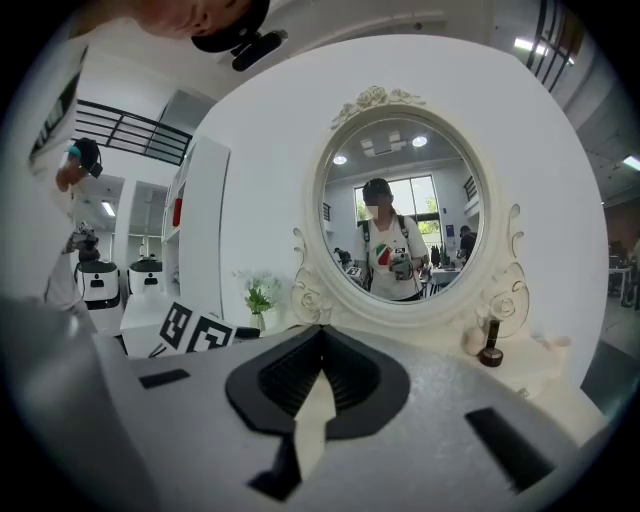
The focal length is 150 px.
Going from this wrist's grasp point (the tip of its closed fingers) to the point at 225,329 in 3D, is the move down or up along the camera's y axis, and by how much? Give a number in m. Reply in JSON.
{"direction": "down", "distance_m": 0.049}

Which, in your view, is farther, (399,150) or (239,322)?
(239,322)

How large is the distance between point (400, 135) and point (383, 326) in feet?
1.82

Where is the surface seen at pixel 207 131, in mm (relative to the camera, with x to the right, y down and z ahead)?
(-1697, -1772, 1542)

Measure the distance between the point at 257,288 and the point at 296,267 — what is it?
141 millimetres

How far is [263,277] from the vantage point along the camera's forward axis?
458 mm

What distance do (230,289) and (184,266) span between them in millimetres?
295

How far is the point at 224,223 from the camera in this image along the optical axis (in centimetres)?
82.4

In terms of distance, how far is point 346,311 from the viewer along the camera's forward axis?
1.293 ft

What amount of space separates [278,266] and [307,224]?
202 millimetres

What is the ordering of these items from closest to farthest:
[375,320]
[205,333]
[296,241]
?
[205,333] < [375,320] < [296,241]

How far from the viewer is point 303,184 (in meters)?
0.47

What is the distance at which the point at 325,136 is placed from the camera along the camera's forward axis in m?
0.43

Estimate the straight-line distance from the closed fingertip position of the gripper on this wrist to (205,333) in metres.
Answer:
0.14

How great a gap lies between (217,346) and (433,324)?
0.41m

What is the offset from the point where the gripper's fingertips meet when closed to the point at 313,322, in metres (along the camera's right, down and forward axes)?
(-0.020, 0.170, 0.335)

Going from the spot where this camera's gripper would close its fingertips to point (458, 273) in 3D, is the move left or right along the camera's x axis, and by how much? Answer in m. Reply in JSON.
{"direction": "right", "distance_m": 0.328}

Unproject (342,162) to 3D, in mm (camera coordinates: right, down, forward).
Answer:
(68, -296, 457)

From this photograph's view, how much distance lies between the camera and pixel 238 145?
82.9 centimetres

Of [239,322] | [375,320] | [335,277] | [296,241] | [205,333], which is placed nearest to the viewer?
[205,333]

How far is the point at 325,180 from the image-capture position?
1.555ft

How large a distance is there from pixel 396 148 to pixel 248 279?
601 mm

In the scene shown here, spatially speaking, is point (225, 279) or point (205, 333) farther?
point (225, 279)

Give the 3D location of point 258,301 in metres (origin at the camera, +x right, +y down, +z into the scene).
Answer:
(-0.213, 0.170, 0.468)

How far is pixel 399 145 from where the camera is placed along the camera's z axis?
1.217ft

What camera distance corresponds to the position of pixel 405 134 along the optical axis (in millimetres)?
357

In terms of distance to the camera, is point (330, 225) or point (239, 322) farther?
point (239, 322)
